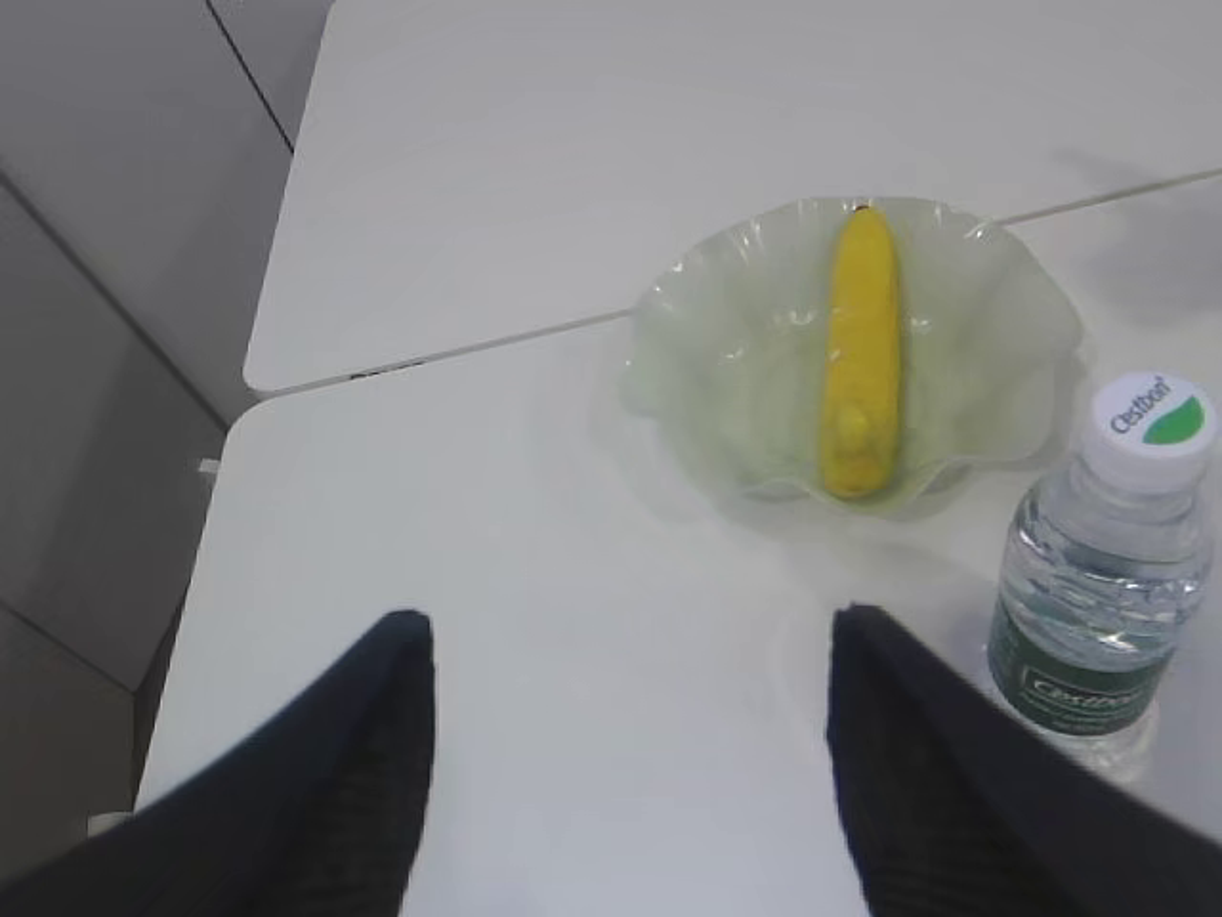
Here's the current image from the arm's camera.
Q: Width across the yellow banana at pixel x=860, y=421, please.
a. 23 mm b. 35 mm
A: b
Q: checking depth order, the pale green plate at pixel x=728, y=333 or the yellow banana at pixel x=860, y=421 nearer the camera?
a. the pale green plate b. the yellow banana
A: b
